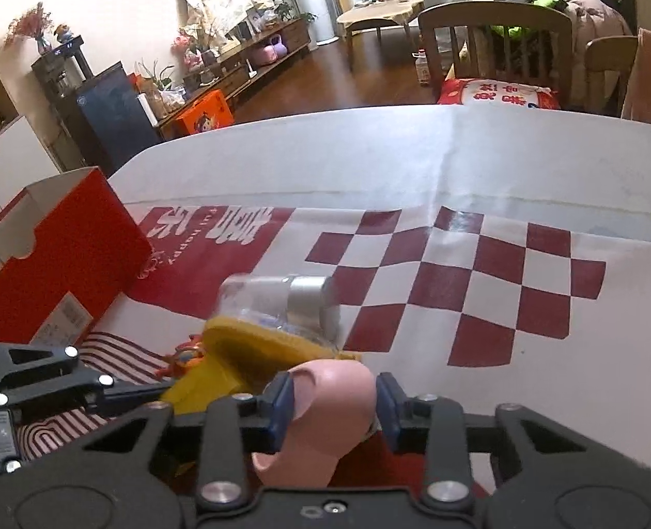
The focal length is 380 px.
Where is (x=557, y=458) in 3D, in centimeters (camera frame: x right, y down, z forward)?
(4.4, 3.6, 5.7)

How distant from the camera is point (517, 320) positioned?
0.196 meters

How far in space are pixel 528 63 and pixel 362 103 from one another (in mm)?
1308

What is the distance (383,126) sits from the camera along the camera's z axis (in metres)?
0.413

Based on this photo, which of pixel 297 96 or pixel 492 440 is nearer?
pixel 492 440

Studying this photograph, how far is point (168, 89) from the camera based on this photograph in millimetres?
2499

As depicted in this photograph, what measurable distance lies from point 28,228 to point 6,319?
29.8cm

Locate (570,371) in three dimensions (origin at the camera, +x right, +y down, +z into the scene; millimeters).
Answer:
(128, 53, 166)

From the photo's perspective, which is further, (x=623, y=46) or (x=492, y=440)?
(x=623, y=46)

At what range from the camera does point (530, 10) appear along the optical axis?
767 millimetres

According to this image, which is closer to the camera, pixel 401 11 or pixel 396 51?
pixel 401 11

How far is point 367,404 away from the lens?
127 mm

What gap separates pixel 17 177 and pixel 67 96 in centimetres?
58.4

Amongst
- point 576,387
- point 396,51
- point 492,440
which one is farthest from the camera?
point 396,51

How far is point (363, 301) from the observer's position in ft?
0.785

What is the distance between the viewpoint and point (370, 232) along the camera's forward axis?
287mm

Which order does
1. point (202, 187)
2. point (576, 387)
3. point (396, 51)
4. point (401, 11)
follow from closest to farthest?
point (576, 387) < point (202, 187) < point (401, 11) < point (396, 51)

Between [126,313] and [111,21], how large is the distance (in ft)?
9.484

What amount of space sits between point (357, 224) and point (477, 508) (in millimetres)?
258

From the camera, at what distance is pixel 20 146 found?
1492mm

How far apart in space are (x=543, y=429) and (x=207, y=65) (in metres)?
3.414

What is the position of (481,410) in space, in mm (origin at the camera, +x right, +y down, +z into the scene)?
(76, 70, 167)

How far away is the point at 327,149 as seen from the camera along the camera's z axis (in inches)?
16.18
